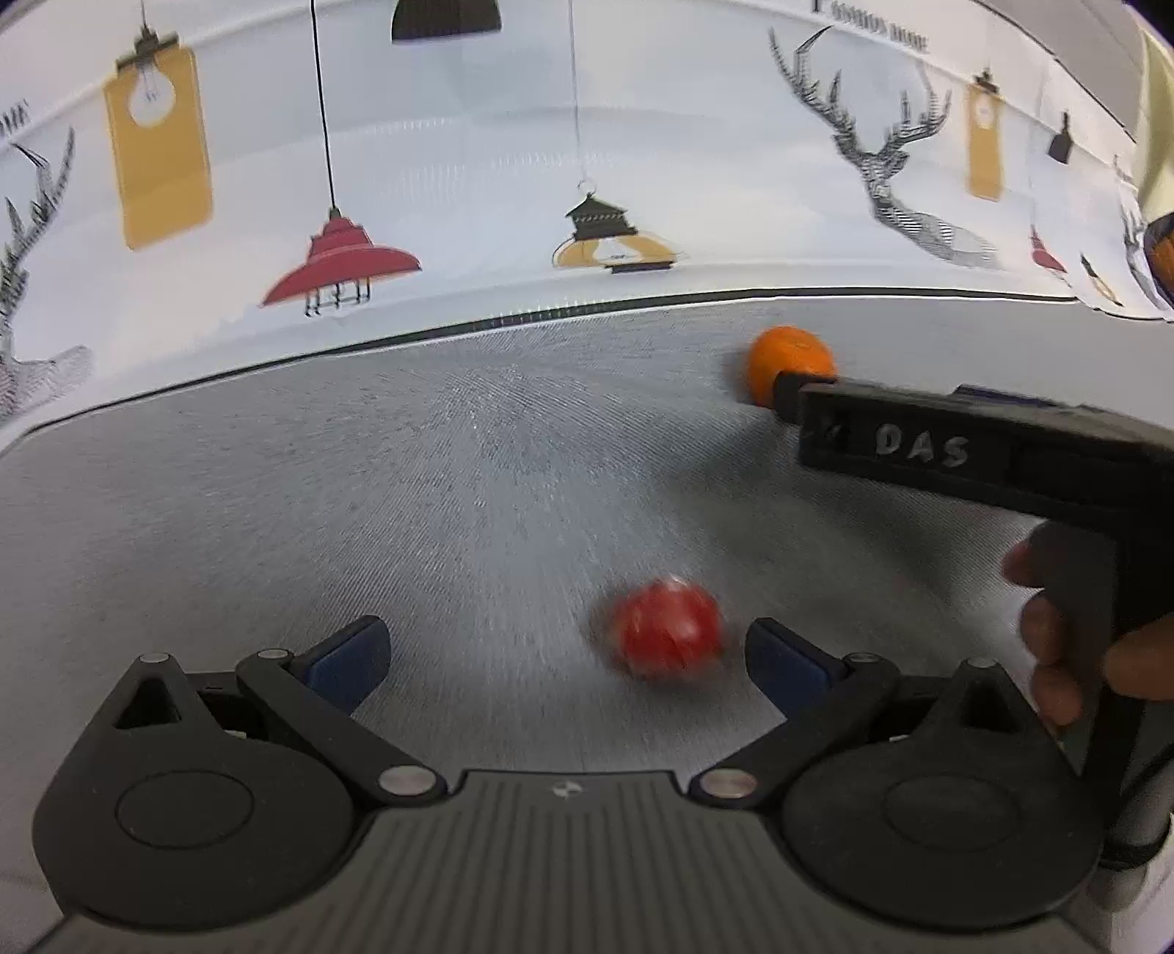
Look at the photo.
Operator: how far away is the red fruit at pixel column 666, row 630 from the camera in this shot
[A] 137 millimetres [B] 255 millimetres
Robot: [A] 137 millimetres
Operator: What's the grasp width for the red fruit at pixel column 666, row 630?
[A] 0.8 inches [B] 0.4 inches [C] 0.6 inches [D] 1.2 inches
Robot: [D] 1.2 inches
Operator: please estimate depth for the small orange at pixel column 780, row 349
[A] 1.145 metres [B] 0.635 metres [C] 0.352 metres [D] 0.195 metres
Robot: [D] 0.195 metres
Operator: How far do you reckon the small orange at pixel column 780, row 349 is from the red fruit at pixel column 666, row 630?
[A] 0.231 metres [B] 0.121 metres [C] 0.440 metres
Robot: [B] 0.121 metres
